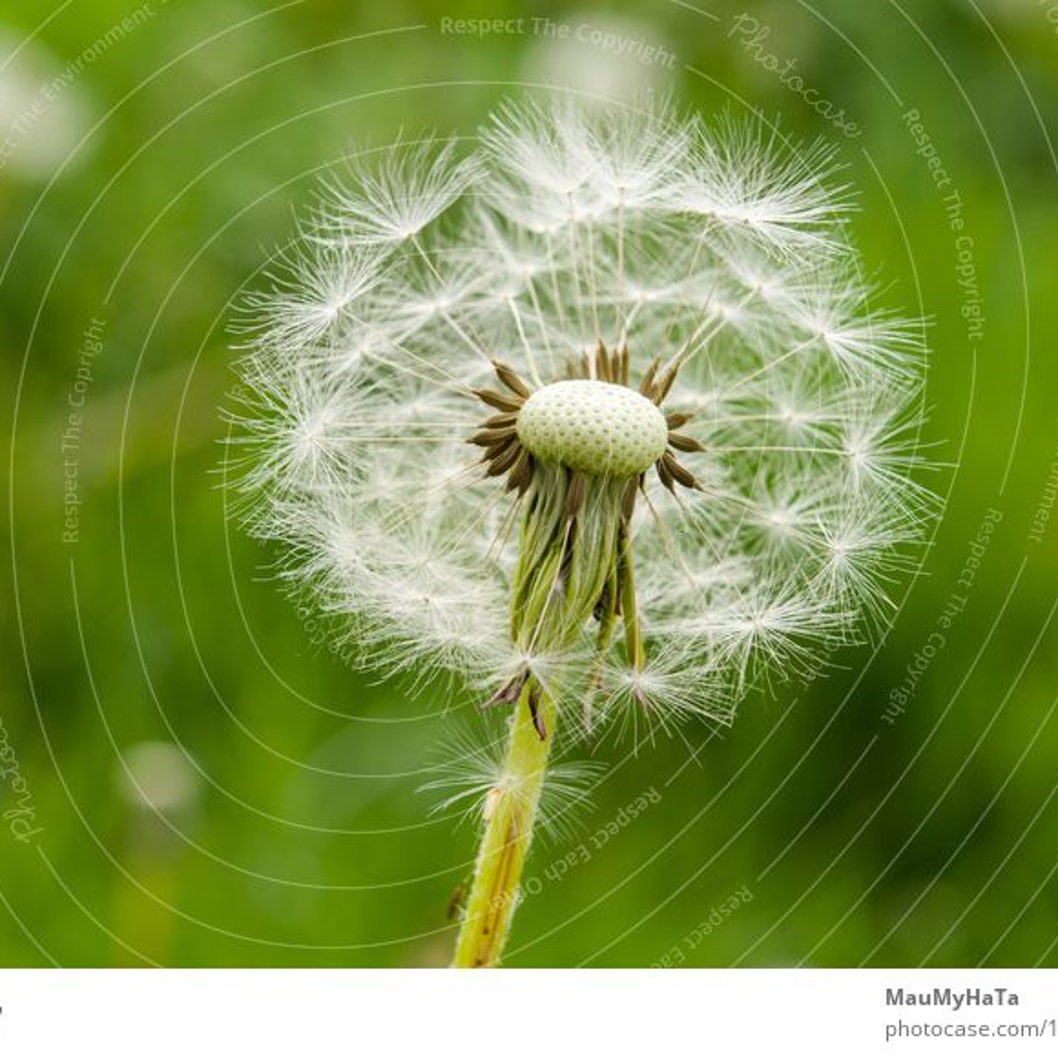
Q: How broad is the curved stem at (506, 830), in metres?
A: 0.003 metres
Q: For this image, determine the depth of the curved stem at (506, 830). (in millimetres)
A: 162 millimetres
